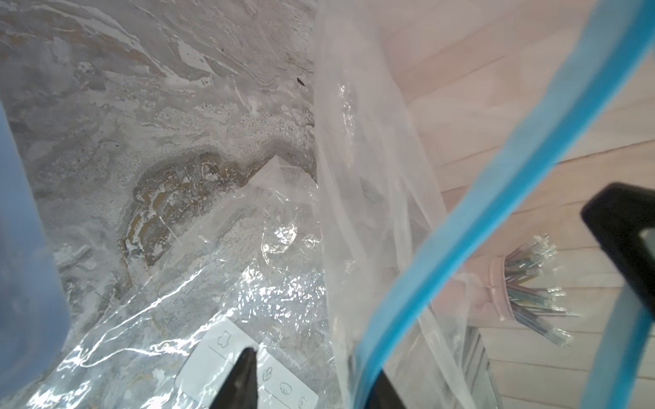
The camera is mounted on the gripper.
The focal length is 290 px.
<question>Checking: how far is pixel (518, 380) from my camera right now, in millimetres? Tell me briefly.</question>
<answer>From the lens, pixel (518, 380) is about 622 mm away.</answer>
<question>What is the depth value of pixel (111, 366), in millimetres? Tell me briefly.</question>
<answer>Pixel (111, 366) has a depth from the camera of 169 mm.</answer>
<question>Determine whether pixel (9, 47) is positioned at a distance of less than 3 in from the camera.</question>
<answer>No</answer>
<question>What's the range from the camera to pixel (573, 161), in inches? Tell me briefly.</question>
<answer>From where the picture was taken, pixel (573, 161) is about 18.7 in away.</answer>
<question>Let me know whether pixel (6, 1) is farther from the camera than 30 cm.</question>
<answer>No</answer>
